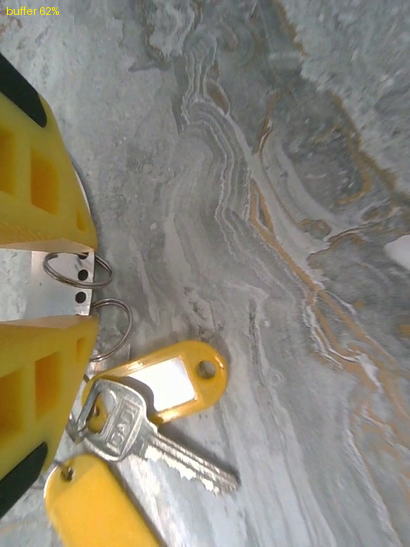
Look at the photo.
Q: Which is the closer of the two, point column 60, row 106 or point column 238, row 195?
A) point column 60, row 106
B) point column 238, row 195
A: B
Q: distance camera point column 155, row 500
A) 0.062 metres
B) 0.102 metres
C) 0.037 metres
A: B
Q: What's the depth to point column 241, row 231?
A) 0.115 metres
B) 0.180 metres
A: A
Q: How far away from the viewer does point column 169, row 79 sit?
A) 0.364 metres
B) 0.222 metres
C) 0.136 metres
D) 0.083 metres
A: C
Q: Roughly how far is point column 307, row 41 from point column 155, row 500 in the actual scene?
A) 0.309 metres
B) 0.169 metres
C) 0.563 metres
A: B
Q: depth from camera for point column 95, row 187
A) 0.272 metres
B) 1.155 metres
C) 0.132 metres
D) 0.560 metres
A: C
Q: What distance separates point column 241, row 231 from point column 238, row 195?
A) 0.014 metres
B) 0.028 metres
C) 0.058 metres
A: A
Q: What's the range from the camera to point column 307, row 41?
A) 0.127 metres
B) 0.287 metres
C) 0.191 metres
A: A
